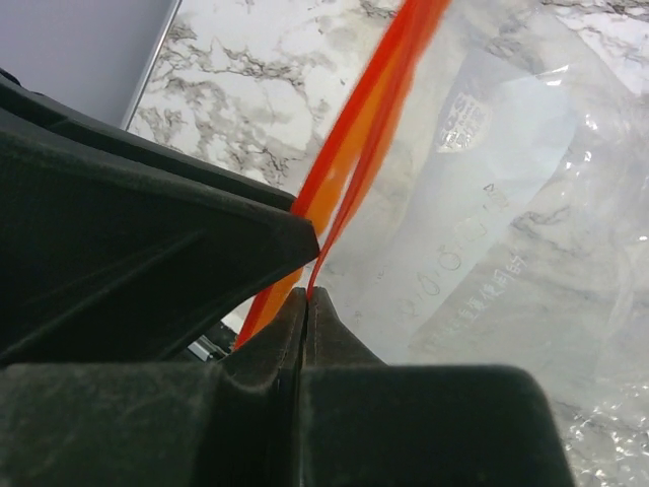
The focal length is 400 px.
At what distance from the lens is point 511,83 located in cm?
28.1

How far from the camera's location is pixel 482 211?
284 millimetres

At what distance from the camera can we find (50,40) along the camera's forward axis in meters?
0.383

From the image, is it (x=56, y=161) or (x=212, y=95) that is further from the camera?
(x=212, y=95)

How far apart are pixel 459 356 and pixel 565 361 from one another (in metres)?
0.066

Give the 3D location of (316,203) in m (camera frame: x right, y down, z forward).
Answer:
(-0.003, -0.012, 0.116)

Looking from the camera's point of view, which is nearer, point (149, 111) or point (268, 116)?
point (268, 116)

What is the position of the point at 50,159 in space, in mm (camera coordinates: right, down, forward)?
(-50, -15, 71)

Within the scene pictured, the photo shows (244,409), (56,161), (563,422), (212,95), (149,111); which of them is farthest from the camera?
(149,111)

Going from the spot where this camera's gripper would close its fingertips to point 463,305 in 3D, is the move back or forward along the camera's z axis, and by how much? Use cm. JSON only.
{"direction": "forward", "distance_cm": 13.6}

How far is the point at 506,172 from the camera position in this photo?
0.279 metres

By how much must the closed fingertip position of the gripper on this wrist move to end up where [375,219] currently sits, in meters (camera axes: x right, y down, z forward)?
(0.044, -0.040, 0.166)

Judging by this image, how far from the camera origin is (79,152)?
0.076 metres

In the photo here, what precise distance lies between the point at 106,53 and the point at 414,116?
1.143 feet

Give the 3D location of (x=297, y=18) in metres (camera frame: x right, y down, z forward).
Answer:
(-0.027, -0.204, 0.356)

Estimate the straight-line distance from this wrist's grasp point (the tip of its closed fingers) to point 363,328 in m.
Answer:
0.174

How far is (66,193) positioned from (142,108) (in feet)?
1.332

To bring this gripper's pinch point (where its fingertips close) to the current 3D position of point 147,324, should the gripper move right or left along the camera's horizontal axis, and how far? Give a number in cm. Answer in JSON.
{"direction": "left", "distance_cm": 3.8}

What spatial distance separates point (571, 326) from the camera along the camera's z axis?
0.258 meters

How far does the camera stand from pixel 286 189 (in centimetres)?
34.9

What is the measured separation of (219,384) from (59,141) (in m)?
0.065

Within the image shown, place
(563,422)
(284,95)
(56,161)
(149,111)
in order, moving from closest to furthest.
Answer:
(56,161), (563,422), (284,95), (149,111)

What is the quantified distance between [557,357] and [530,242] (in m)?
0.077

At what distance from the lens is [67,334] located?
0.279 ft

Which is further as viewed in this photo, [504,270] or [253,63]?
[253,63]

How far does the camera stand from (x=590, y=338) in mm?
253

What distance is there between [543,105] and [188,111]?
320mm
